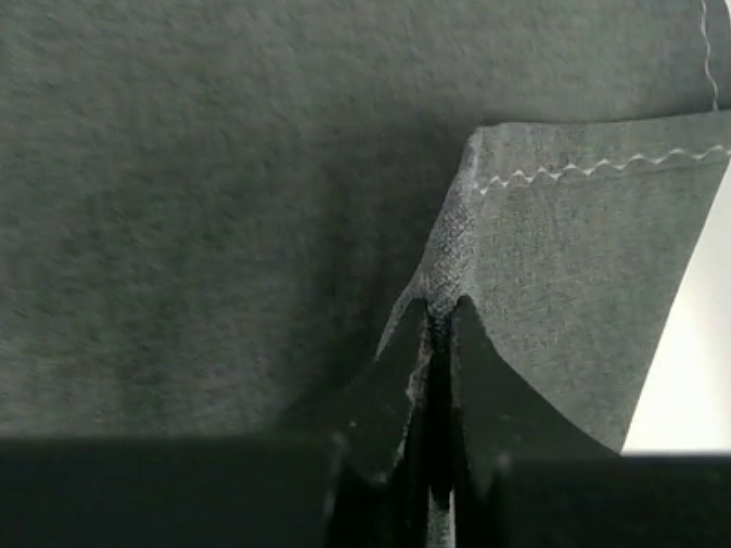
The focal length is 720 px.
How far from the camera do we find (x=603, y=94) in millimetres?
318

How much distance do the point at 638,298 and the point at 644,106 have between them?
9.4 cm

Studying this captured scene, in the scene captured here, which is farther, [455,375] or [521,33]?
[521,33]

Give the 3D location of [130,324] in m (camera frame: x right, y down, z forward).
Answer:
(-0.065, 0.014, 0.211)

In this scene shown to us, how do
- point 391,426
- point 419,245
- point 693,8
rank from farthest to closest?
point 693,8
point 419,245
point 391,426

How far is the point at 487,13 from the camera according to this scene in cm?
28.1

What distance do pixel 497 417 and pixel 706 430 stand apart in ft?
1.056

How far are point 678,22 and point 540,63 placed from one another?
0.113 meters

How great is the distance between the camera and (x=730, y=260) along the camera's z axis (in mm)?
374

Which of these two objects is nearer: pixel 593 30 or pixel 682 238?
pixel 593 30

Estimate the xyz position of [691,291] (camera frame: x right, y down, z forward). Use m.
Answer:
(0.168, 0.009, 0.355)

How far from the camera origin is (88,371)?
206 mm

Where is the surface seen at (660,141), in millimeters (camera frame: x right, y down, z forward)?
(145, -65, 335)

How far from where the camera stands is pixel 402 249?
259mm

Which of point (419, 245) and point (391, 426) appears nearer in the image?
point (391, 426)

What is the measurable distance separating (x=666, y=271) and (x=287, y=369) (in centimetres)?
20.2

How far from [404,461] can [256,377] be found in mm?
160

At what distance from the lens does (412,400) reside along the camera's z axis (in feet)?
0.312

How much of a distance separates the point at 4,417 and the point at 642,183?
0.887ft

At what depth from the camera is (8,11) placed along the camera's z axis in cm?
19.5

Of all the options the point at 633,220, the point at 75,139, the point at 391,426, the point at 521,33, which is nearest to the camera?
the point at 391,426

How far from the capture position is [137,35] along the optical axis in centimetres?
21.2

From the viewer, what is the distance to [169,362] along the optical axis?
21.7 centimetres
